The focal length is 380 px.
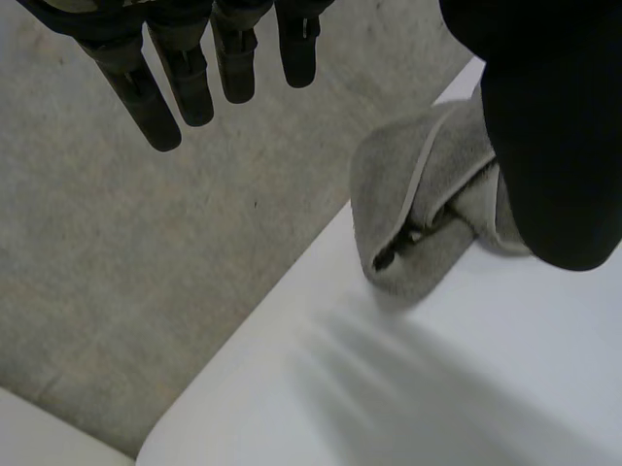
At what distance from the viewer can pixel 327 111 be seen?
0.552 m

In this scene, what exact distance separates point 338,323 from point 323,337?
0.067 feet

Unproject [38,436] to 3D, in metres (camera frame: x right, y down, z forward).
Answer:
(-0.294, 0.216, 0.407)

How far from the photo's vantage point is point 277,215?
541mm

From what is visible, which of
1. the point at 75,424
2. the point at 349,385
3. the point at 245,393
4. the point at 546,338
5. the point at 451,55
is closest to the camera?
the point at 546,338

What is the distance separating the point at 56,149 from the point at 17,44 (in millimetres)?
114

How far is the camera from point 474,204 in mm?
290

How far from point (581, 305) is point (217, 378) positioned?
396 mm

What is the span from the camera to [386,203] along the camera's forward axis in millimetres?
328

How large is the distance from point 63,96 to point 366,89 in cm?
39.7

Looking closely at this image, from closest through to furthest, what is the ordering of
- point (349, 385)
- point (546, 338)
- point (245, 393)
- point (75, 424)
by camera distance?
point (546, 338) < point (349, 385) < point (245, 393) < point (75, 424)

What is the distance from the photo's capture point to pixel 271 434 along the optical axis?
1.054 ft

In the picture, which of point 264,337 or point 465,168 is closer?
point 465,168

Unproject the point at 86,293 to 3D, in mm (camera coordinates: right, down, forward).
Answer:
(-275, 70, 462)

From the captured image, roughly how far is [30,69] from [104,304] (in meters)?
0.280

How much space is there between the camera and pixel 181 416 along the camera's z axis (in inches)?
18.34

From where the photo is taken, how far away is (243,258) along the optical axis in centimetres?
53.0

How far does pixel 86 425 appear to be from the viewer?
476mm

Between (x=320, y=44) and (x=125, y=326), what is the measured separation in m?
0.464

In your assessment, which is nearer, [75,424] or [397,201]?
[397,201]

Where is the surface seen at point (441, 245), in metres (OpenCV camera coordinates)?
(0.103, 0.007, 0.302)

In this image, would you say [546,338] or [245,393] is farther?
[245,393]

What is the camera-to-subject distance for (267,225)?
1.763 feet
